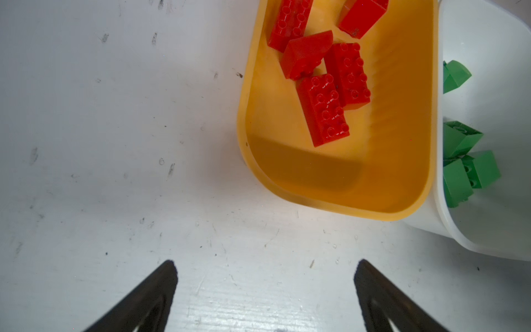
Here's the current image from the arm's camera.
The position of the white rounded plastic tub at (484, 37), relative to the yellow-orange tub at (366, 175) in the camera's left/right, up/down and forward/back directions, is 16.0 cm to the right, 15.7 cm up and 2.6 cm forward.
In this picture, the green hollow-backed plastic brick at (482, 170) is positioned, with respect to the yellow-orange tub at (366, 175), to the right.
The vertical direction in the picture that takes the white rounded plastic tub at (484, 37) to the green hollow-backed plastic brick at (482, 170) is down.
